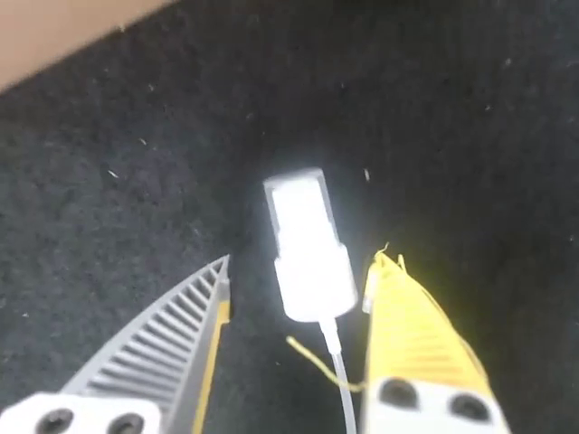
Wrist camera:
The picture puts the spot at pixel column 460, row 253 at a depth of fourteen centimetres.
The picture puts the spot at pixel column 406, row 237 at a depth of fourteen centimetres.
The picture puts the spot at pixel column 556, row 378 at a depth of fifteen centimetres.
